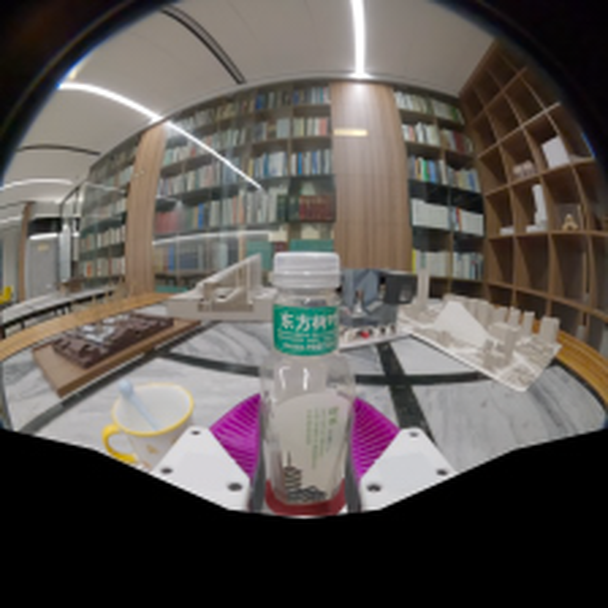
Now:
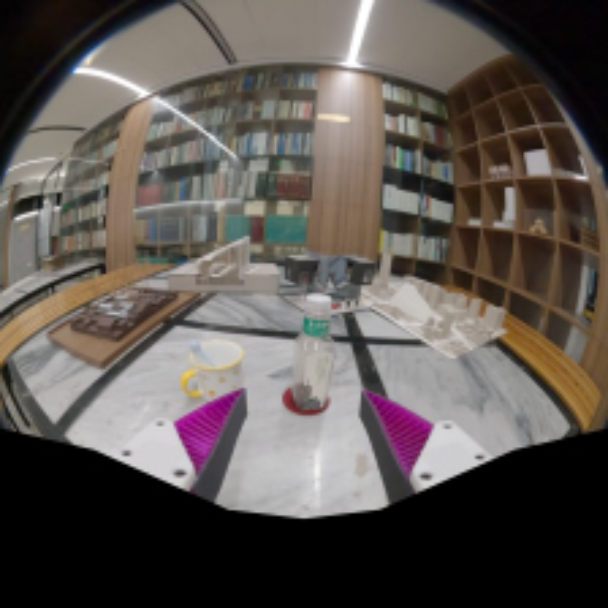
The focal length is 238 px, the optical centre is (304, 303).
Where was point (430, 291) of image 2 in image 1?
[478, 309]
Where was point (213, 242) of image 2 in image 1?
hidden
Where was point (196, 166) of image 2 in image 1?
[213, 191]
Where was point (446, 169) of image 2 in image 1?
[471, 177]
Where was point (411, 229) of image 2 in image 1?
[443, 246]
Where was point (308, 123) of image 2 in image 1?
[325, 140]
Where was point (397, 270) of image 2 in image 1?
[434, 293]
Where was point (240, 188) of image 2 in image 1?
[259, 212]
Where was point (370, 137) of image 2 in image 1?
[390, 149]
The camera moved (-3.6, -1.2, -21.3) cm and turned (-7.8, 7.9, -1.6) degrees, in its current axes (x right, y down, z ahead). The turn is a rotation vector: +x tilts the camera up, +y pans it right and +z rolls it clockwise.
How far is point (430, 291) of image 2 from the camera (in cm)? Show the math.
Match in image 1: (478, 309)
Lens distortion: too large to triangulate
Depth by eye ≈ 109.0 cm
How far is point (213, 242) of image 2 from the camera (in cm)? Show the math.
Match in image 1: hidden, so can't triangulate
Depth by eye ≈ 245.6 cm
